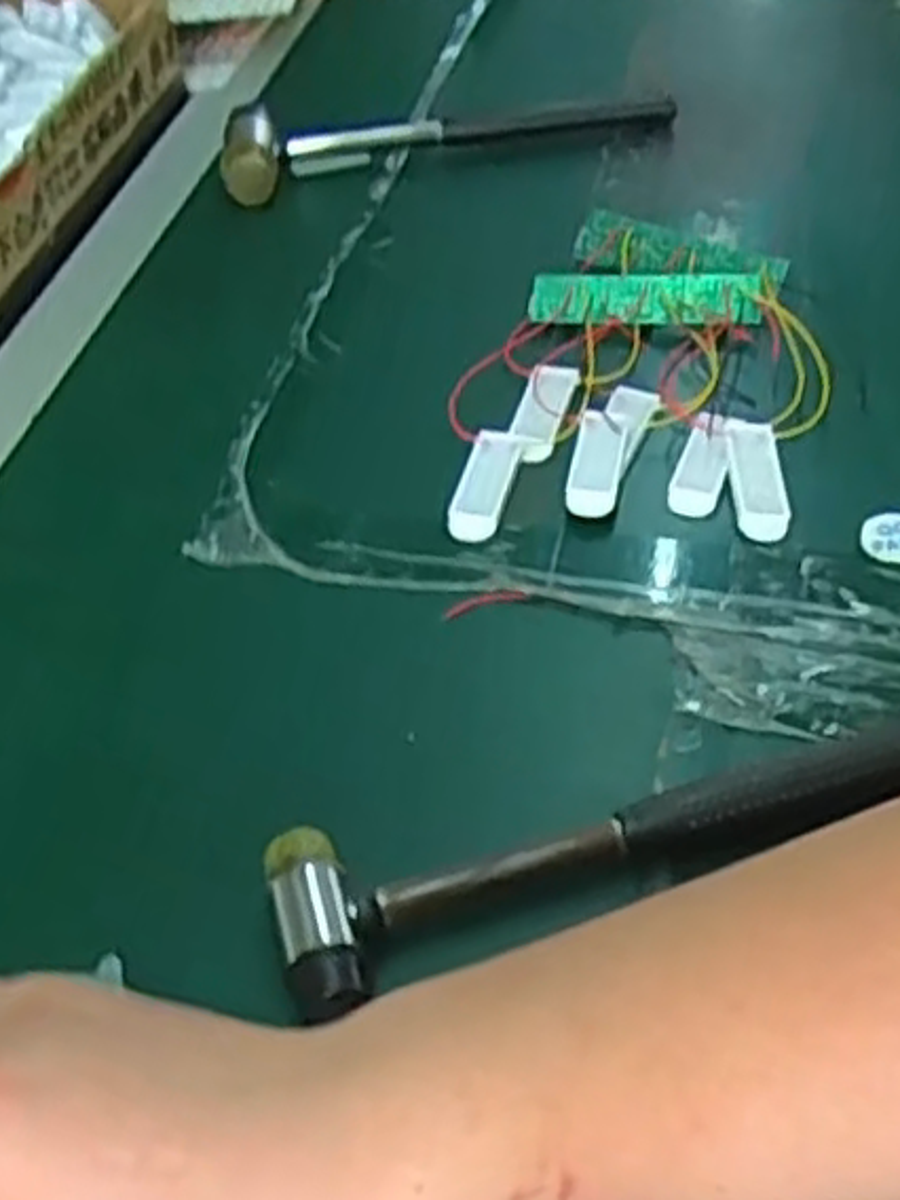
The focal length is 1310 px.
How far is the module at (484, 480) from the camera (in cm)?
53.8
